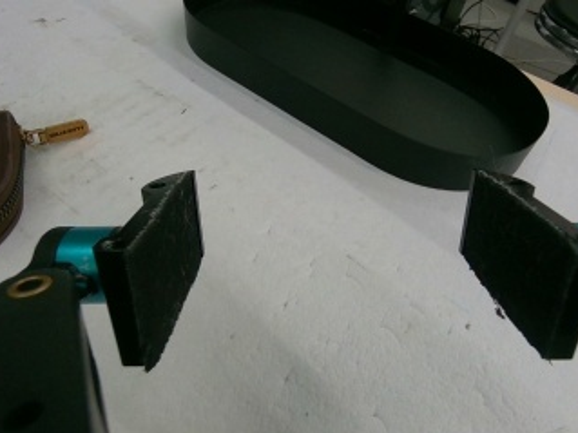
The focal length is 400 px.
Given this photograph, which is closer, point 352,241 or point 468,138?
point 352,241

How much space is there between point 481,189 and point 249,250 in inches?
4.69

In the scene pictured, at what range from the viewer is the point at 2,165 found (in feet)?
0.594

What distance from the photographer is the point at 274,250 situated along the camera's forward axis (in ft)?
0.647

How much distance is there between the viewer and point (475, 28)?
1.918m

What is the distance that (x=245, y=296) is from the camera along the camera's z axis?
17.9cm

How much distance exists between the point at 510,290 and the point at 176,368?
12.4 cm

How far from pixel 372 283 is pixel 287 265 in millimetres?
42

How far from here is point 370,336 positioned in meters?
0.174

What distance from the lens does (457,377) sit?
0.166 m

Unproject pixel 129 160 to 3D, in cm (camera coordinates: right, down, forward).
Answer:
(-9.0, -3.2, 22.6)

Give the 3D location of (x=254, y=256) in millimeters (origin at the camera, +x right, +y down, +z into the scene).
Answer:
(-17, 20, 194)

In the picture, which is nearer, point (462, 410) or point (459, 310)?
point (462, 410)

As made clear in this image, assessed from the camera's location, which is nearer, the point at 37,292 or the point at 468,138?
the point at 37,292

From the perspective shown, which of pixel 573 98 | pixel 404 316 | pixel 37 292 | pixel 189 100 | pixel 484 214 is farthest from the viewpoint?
pixel 573 98

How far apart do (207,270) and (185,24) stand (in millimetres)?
216

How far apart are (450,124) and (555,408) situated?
19.7 cm

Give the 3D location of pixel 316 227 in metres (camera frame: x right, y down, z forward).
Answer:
(0.015, 0.006, 0.210)

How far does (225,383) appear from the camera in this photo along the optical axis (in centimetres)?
15.4

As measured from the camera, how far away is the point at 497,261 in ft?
0.310

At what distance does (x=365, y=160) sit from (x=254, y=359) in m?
0.143

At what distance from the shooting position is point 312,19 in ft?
1.221

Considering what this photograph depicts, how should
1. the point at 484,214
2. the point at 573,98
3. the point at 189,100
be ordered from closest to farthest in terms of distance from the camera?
the point at 484,214 → the point at 189,100 → the point at 573,98
